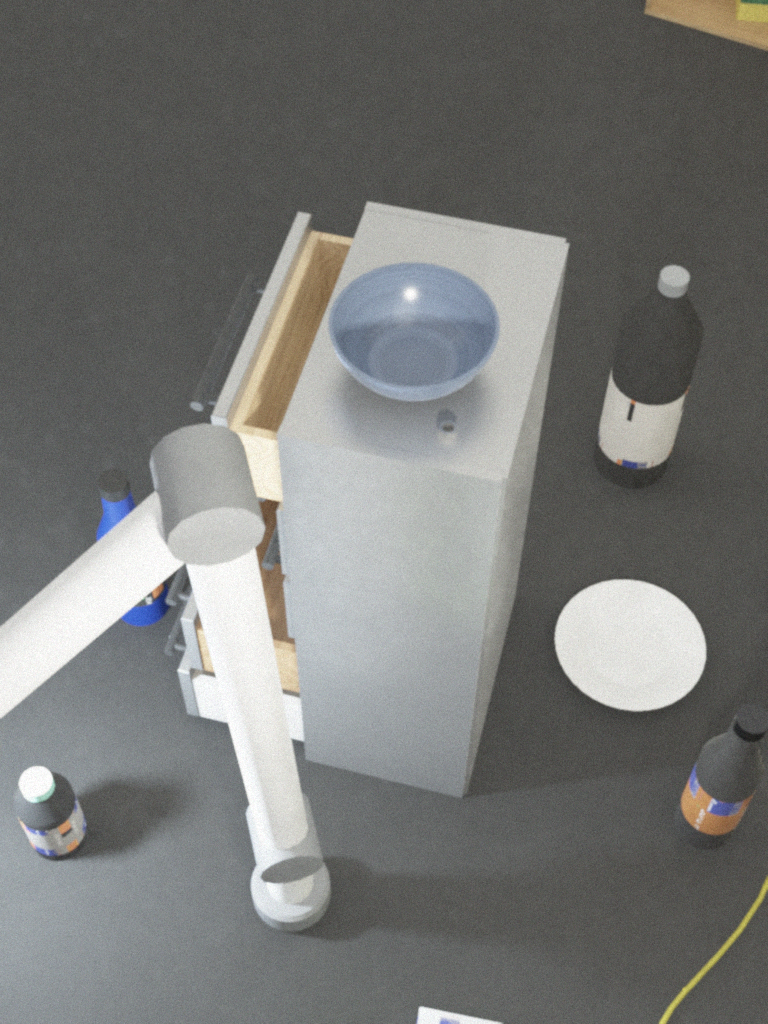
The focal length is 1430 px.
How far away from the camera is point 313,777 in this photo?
1.484 meters

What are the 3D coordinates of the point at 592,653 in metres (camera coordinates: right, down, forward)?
(0.228, 0.155, 1.566)

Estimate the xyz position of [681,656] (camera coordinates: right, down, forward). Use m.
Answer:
(0.324, 0.157, 1.558)

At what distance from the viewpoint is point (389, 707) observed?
1.350m

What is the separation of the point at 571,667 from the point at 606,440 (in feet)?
0.927

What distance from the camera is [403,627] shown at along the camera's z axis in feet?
4.014

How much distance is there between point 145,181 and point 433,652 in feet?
3.366

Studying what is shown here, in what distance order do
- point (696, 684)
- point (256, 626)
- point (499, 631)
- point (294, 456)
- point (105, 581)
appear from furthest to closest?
point (696, 684) > point (499, 631) > point (294, 456) > point (256, 626) > point (105, 581)

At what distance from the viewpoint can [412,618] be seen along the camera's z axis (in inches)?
47.54

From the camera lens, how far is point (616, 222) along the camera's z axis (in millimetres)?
1959

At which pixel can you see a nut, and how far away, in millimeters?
[448, 426], 1049 millimeters

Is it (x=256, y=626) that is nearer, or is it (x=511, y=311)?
(x=256, y=626)

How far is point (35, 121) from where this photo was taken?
6.795ft

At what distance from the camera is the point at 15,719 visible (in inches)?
59.84

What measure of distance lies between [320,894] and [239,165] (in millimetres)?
1081

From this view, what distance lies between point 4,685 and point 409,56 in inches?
59.93

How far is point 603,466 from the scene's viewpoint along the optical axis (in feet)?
5.567
